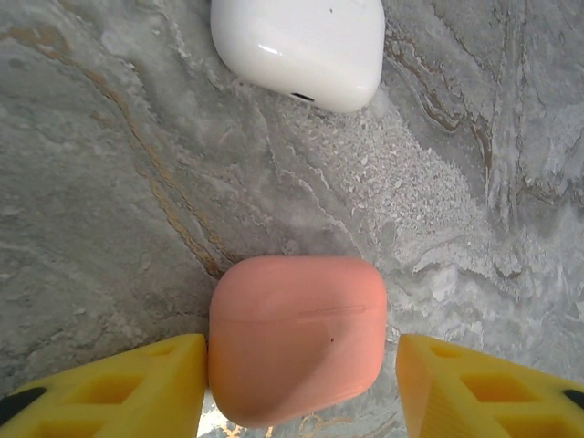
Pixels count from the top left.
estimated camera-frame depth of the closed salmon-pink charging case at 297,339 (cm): 9.1
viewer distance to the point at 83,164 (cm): 8.1
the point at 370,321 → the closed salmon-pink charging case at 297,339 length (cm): 2.7
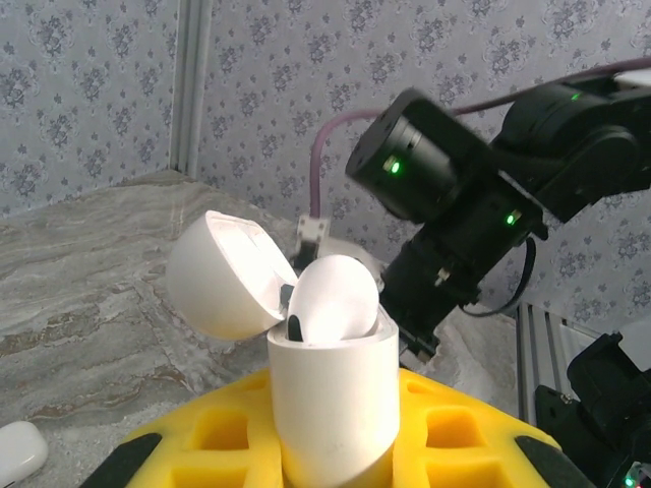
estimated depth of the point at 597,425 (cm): 33.8
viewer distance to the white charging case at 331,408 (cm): 5.6
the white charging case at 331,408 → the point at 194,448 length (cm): 2.3
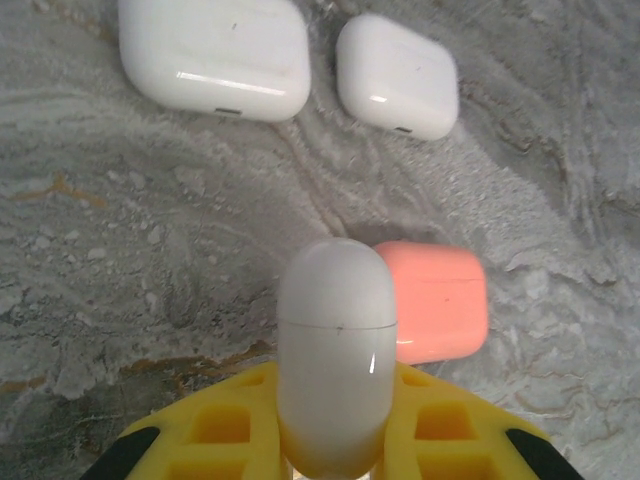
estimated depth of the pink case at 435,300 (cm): 13.6
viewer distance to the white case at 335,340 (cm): 6.3
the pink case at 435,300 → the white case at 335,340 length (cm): 8.2
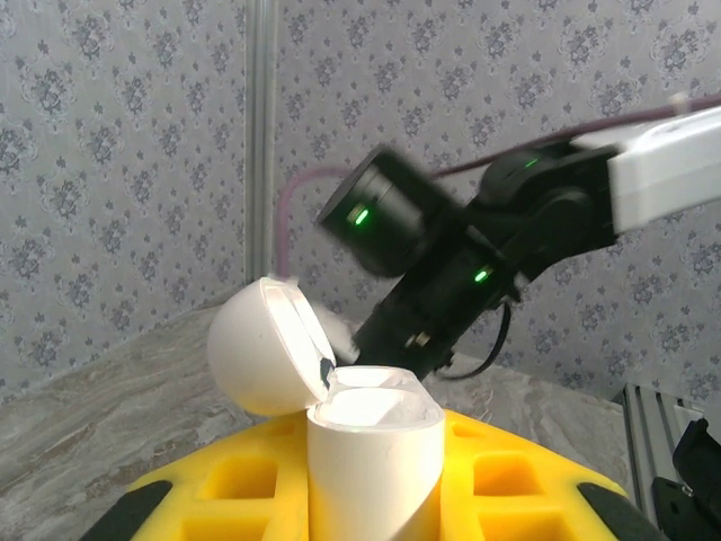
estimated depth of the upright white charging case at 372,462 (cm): 6.3
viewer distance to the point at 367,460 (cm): 6.3
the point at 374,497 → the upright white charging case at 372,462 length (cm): 0.5
